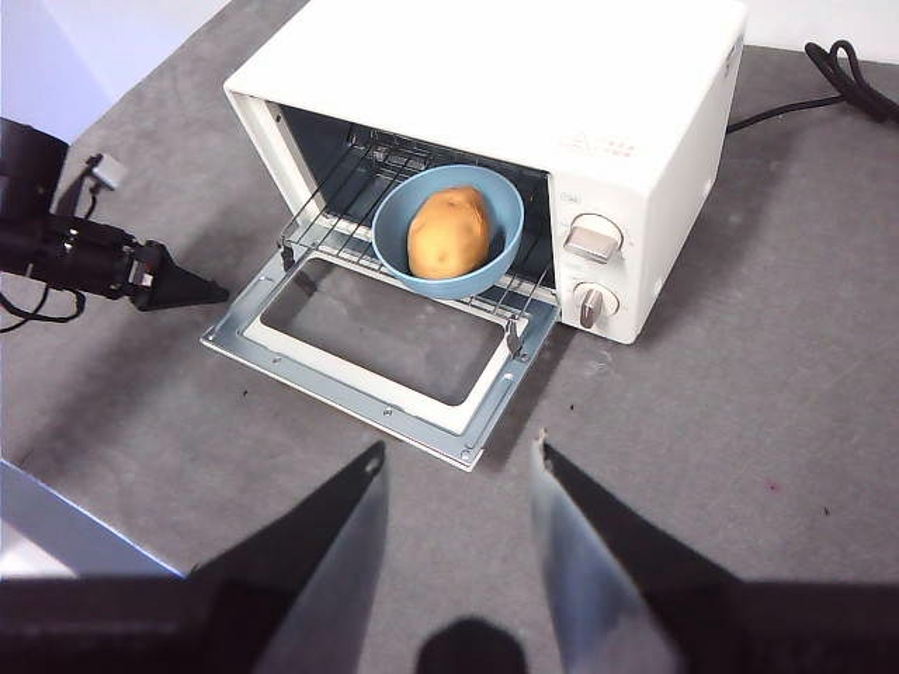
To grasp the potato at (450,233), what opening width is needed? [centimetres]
6.3

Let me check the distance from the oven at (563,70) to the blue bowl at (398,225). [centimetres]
17.0

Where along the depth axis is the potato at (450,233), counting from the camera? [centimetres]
47.3

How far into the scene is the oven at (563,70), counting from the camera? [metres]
0.448

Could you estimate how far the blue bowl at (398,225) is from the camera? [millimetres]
514

